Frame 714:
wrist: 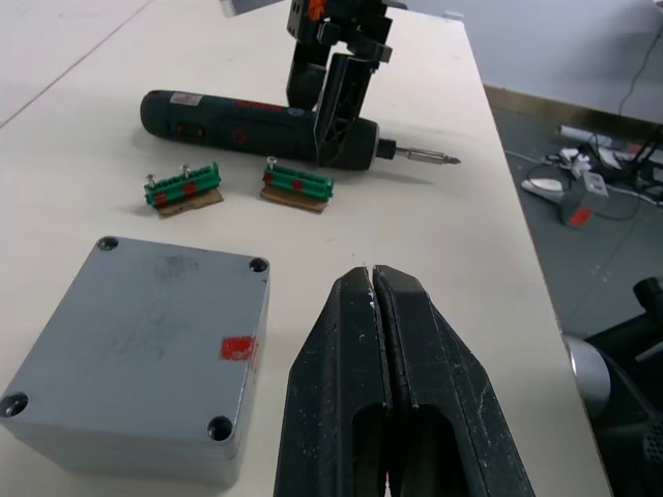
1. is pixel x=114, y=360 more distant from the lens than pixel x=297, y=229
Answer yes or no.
No.
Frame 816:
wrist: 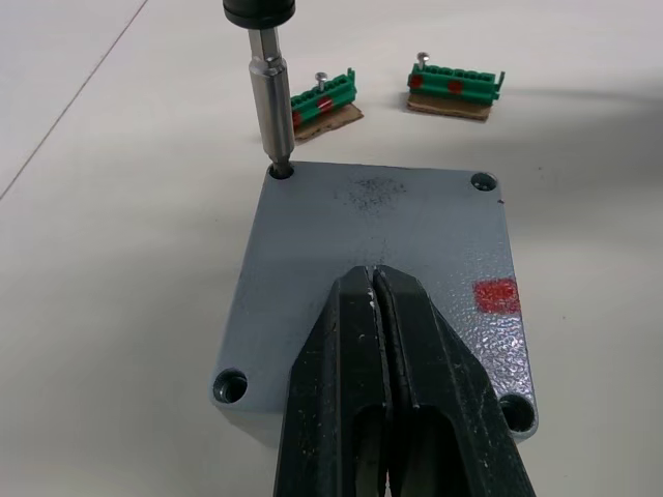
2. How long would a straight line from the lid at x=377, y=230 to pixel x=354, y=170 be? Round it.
1 inch.
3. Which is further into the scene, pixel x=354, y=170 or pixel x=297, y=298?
Pixel x=354, y=170.
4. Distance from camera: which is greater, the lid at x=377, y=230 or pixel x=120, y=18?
Pixel x=120, y=18.
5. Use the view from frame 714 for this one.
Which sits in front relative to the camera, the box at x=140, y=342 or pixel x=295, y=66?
The box at x=140, y=342.
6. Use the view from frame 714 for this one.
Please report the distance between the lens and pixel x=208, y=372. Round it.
5 inches.
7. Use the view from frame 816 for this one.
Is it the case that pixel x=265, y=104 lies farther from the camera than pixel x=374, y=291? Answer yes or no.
Yes.
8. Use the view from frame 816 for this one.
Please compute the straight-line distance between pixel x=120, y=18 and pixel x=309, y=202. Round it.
11 inches.
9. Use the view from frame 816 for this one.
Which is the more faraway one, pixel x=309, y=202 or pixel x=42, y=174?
Pixel x=42, y=174.
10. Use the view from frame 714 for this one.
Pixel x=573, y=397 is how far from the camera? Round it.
9 inches.
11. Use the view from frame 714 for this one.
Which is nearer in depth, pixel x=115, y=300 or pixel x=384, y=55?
Pixel x=115, y=300.
